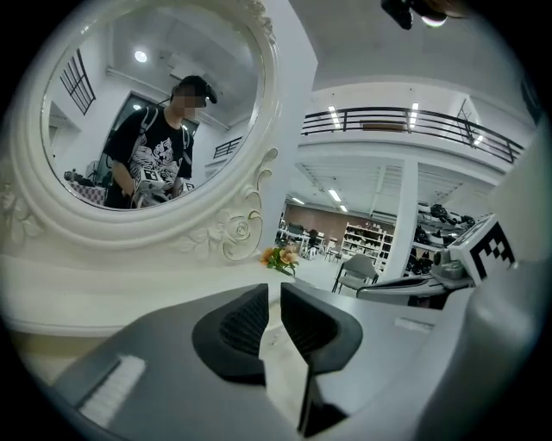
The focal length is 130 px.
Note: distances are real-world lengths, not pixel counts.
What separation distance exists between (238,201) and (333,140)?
2.67 m

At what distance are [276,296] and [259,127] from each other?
1.226 ft

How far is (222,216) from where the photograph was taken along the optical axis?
25.9 centimetres

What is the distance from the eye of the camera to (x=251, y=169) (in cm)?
27.5

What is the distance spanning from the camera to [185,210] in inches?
7.35

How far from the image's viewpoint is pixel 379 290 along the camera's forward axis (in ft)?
0.38

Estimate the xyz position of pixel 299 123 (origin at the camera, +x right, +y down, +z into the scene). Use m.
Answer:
(0.096, -0.387, 0.453)

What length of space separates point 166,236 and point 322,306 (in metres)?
0.23

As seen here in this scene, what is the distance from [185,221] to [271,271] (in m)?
0.24

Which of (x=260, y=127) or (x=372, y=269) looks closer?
(x=260, y=127)

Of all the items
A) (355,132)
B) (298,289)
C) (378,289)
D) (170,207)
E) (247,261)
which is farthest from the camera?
(355,132)

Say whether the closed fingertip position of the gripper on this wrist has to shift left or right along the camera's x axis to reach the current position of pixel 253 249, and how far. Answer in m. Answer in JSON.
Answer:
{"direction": "left", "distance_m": 0.069}

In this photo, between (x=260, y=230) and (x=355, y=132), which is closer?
(x=260, y=230)

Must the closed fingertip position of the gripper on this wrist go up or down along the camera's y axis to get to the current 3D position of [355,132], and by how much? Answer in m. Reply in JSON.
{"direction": "up", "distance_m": 1.665}

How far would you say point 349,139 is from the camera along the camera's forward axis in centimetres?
197.8

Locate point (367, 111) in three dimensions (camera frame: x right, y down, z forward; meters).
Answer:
(2.070, -2.437, 2.065)

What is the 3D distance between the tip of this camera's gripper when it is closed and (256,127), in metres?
0.32

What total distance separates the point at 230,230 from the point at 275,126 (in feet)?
0.96

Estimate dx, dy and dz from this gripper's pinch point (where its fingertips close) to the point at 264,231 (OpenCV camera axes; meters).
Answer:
(-0.047, -0.013, 0.321)

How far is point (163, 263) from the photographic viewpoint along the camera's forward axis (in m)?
0.18

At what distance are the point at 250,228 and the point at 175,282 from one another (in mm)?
202

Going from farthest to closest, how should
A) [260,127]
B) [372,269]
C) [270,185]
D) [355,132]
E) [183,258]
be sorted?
1. [355,132]
2. [372,269]
3. [270,185]
4. [260,127]
5. [183,258]

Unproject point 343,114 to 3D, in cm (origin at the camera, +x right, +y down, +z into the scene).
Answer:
(158.0, -246.3, 235.1)

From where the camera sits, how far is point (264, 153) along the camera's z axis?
0.961 feet

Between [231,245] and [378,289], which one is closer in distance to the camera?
[378,289]

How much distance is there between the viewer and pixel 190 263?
0.22 m

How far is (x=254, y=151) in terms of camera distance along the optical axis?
0.27 m
